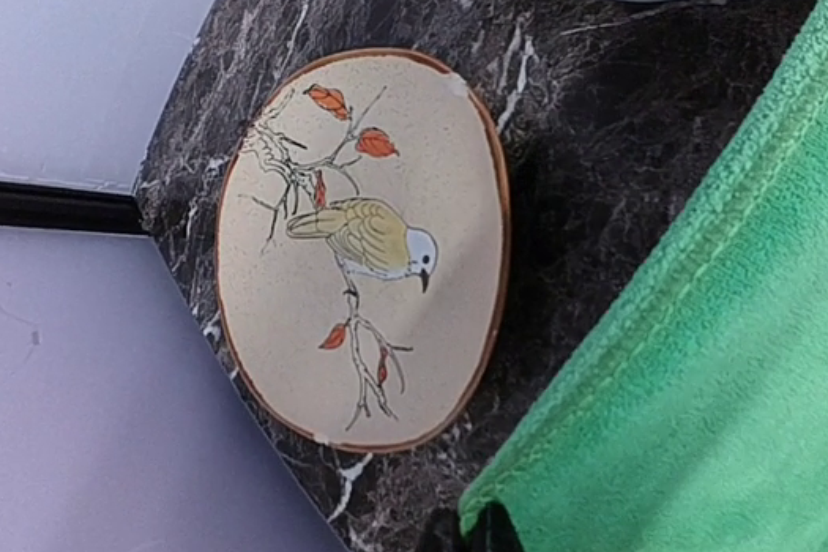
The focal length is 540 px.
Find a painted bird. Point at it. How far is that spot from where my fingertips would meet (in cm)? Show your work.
Where the fingertips would meet: pixel (469, 526), depth ≈ 9.2 cm
Painted bird: pixel (372, 245), depth ≈ 25.8 cm
Forward = object depth - fingertip depth = 25.8 - 9.2 = 16.6 cm
Right of the fingertips ≈ -4.3 cm
Down from the fingertips ≈ -5.2 cm
Straight-line distance = √(forward² + right² + down²) = √(16.6² + (-4.3)² + (-5.2)²) = 17.9 cm
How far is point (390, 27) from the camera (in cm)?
27.7
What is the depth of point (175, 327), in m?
0.418
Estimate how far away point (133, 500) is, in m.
0.265
